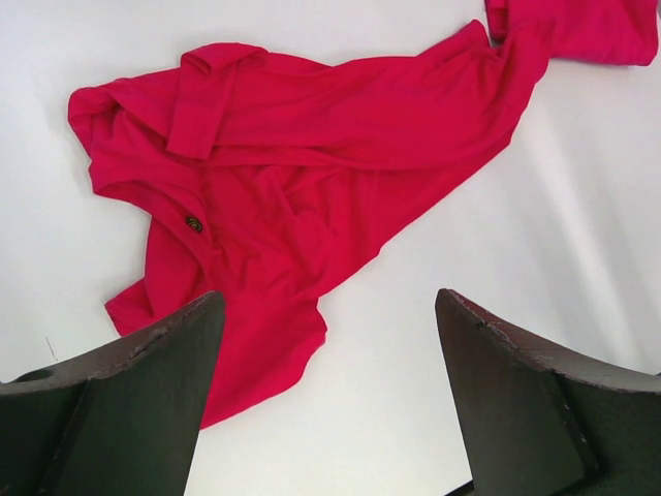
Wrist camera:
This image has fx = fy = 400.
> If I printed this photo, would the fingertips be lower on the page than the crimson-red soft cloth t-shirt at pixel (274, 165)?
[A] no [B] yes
[B]
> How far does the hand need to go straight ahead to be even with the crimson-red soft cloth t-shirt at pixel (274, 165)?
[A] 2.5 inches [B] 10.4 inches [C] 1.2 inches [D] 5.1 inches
[B]
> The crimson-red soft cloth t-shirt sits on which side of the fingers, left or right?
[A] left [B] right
[A]
